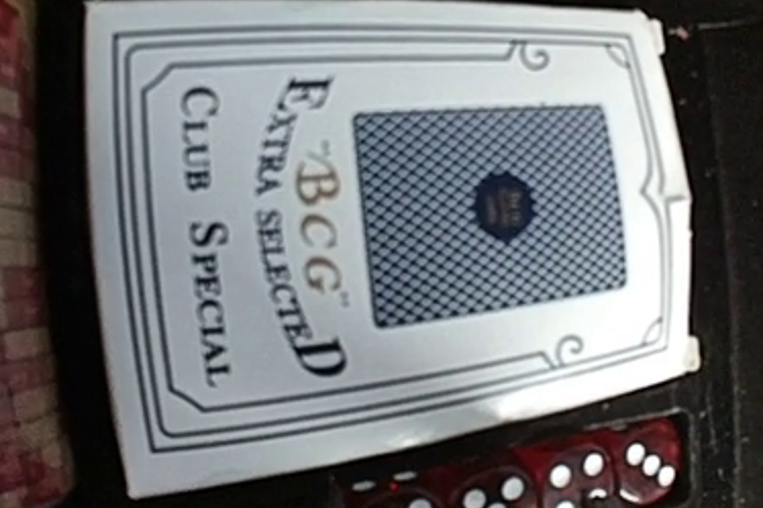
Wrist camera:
Query: Would you mind estimating how wide the card deck at (x=390, y=245) is, in millimetres? Answer in JSON.
Result: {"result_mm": 59}
